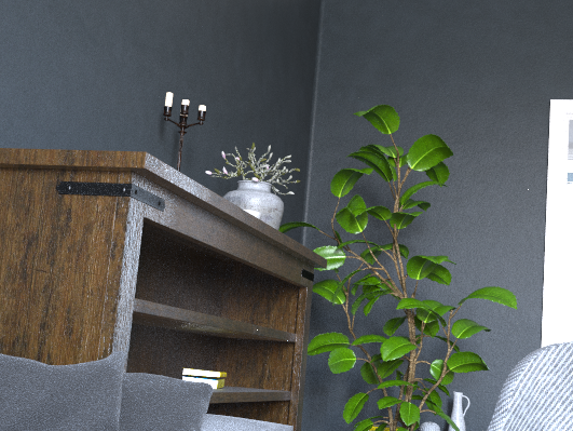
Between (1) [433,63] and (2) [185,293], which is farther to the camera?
(1) [433,63]

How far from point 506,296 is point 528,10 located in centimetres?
218

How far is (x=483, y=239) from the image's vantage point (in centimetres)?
521

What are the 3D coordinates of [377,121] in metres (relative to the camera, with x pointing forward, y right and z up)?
(4.37, 0.42, 0.43)

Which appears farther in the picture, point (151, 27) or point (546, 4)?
point (546, 4)

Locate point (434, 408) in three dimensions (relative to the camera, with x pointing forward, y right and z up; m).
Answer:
(4.25, 0.66, -0.86)

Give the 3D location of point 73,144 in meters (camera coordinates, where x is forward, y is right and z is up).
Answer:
(2.88, -0.63, 0.21)

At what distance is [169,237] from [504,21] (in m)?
2.83

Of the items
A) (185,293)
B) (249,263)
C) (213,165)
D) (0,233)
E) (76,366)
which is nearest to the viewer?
(76,366)

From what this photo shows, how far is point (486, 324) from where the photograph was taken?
5.13 m

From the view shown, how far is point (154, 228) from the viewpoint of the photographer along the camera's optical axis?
324 centimetres

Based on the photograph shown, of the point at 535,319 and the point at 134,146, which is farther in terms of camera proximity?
the point at 535,319

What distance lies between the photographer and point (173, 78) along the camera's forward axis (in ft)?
11.7

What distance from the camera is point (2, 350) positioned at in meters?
2.29

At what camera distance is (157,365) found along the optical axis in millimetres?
3433

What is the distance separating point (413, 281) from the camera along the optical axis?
5.28 meters

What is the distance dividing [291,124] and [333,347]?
4.36 ft

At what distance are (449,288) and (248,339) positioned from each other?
63.0 inches

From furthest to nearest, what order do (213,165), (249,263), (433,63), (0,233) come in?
1. (433,63)
2. (213,165)
3. (249,263)
4. (0,233)

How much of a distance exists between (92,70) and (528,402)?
1.71m

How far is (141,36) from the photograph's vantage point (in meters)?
3.30

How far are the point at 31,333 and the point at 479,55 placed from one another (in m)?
3.75

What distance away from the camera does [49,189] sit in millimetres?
2327
